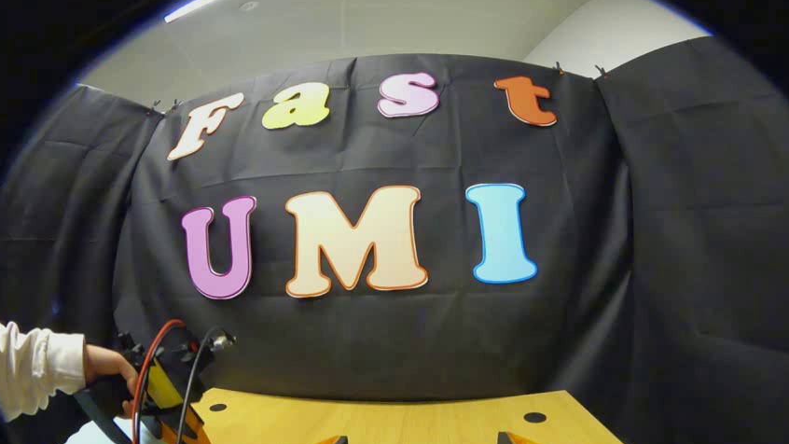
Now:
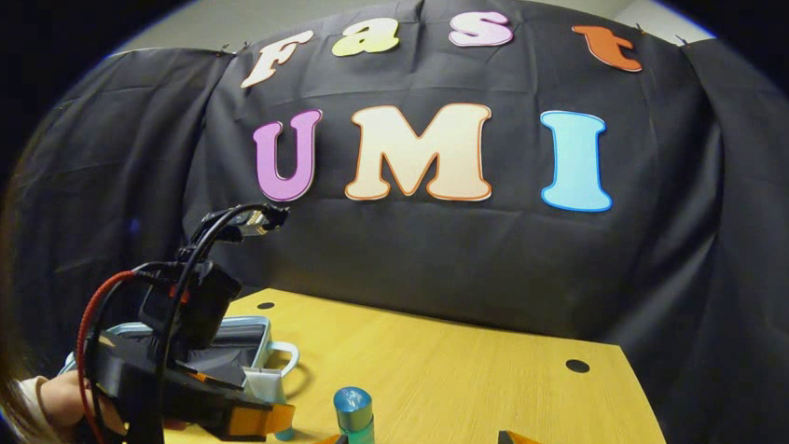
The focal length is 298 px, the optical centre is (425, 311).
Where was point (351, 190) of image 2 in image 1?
[292, 288]
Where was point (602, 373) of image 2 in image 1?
[558, 418]
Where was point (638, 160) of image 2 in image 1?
[556, 221]
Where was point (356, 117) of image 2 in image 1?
[290, 205]
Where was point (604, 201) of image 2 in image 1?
[530, 269]
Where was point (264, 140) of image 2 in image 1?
[194, 228]
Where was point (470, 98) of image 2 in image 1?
[400, 179]
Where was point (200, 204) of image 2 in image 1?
[130, 297]
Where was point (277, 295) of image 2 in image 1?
[226, 395]
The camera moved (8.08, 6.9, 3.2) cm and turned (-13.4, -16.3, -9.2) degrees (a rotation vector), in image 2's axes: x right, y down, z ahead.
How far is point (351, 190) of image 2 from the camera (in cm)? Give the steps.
Match in image 1: (292, 288)
Lens distortion: too large to triangulate
Estimated depth ≈ 69.4 cm
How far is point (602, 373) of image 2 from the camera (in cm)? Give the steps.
Match in image 1: (558, 418)
Lens distortion: too large to triangulate
Estimated depth ≈ 52.7 cm
